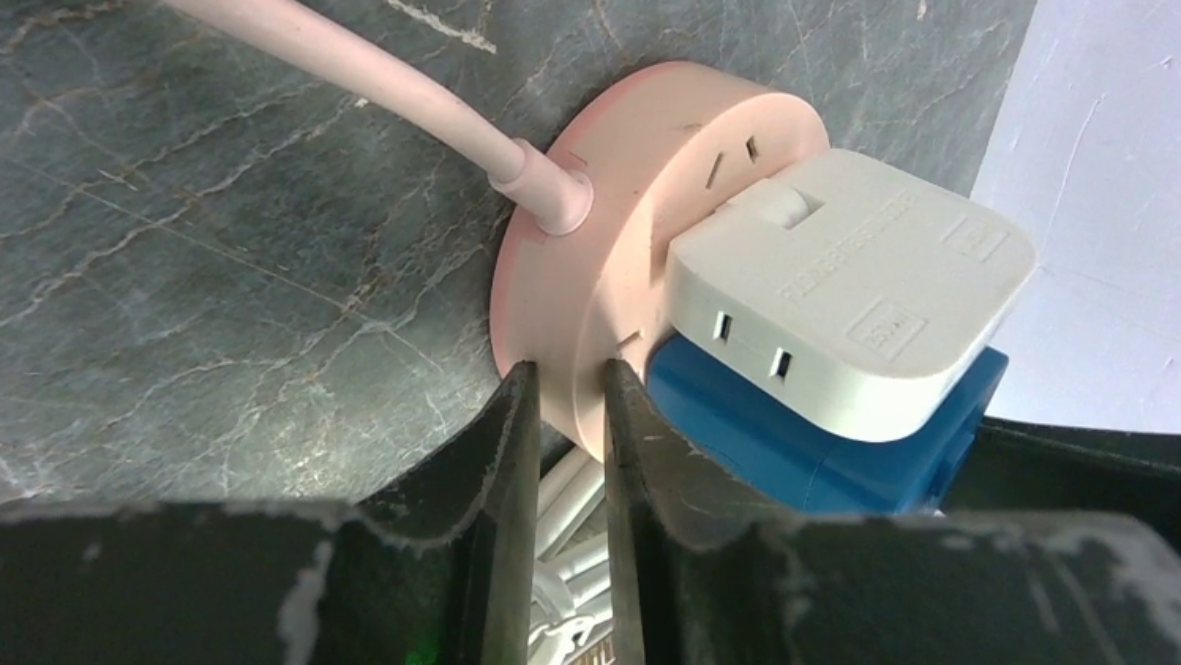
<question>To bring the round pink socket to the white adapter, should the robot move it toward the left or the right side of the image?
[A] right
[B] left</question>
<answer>A</answer>
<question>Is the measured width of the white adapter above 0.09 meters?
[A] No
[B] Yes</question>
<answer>A</answer>
